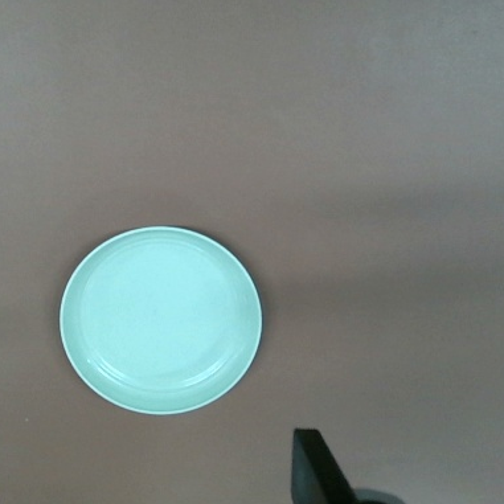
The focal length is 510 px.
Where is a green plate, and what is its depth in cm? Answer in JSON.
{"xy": [160, 318], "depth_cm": 52.4}
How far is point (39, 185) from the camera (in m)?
0.49
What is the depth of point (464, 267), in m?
0.52
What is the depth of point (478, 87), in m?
0.47
